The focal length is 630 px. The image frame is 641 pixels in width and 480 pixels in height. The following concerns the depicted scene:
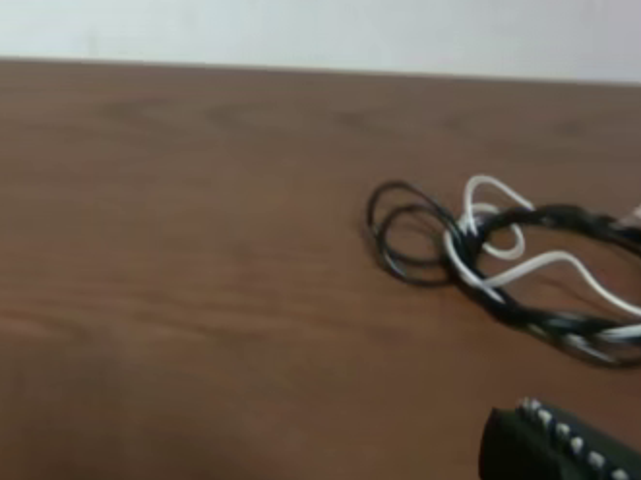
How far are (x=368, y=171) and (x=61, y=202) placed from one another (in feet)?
0.75

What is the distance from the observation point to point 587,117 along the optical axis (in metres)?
0.63

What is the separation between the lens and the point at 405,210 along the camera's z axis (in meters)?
0.46

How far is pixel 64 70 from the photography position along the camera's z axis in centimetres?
55.1

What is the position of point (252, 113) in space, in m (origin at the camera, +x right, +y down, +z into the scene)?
(-0.059, -0.110, 0.538)

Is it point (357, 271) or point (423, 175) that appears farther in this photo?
point (423, 175)

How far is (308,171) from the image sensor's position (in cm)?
47.7

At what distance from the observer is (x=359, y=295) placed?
14.90 inches

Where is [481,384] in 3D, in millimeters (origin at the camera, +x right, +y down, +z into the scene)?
(79, 73, 342)

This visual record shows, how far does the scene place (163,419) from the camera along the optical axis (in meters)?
0.29

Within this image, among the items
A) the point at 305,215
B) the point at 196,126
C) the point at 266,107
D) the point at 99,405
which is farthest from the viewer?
the point at 266,107

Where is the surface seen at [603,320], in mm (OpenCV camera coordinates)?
(151, 43, 374)

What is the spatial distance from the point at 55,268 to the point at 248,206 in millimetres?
139

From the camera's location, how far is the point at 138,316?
0.33 metres

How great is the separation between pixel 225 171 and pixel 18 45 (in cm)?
26.7

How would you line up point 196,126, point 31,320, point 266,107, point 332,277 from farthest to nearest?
point 266,107, point 196,126, point 332,277, point 31,320

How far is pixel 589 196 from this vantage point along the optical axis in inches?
20.11

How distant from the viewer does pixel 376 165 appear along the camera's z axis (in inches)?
19.69

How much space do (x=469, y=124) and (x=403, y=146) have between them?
3.21 inches

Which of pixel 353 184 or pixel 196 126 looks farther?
pixel 196 126

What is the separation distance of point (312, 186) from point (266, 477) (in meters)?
0.23

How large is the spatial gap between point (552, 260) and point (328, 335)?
17.3 cm
